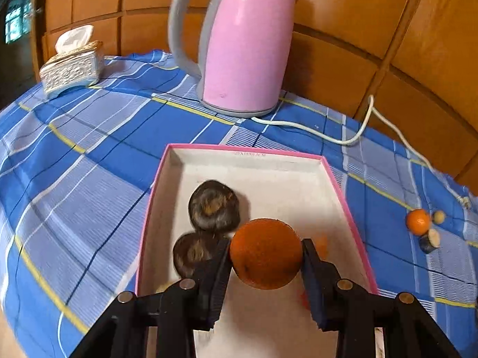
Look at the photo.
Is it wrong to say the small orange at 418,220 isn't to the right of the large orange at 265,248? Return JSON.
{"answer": "yes"}
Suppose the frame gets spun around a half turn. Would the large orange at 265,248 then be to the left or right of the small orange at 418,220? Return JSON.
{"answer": "right"}
